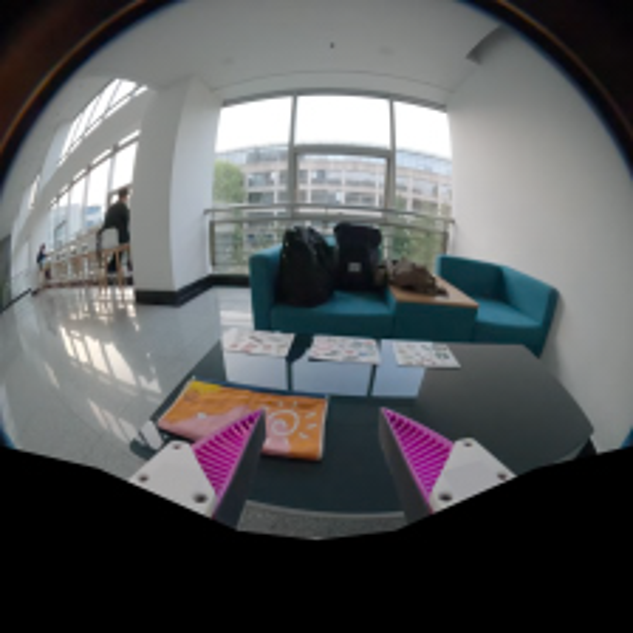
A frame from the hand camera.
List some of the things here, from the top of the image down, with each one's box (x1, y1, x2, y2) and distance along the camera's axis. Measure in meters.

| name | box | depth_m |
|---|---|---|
| black backpack | [333, 223, 381, 291] | 1.483 |
| black backpack | [277, 226, 336, 308] | 1.126 |
| wooden chair | [107, 243, 130, 288] | 2.720 |
| teal sofa | [249, 246, 393, 339] | 1.150 |
| teal sofa | [435, 254, 557, 356] | 1.334 |
| brown bag | [384, 257, 446, 297] | 1.179 |
| wooden side table | [390, 277, 478, 342] | 1.091 |
| sticker sheet | [223, 328, 294, 356] | 0.784 |
| sticker sheet | [308, 336, 381, 365] | 0.765 |
| sticker sheet | [393, 342, 461, 367] | 0.733 |
| orange cloth | [158, 379, 328, 461] | 0.452 |

